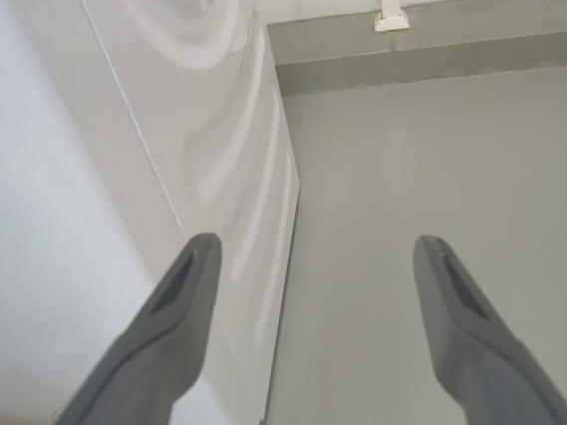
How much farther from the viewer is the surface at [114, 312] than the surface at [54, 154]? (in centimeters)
by 7.8 cm
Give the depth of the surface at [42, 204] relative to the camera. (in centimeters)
24.5 cm or so.
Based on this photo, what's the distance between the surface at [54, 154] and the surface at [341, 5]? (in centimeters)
Estimated: 86.7 cm.
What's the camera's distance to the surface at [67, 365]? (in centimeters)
The surface at [67, 365] sits about 35.2 cm away.
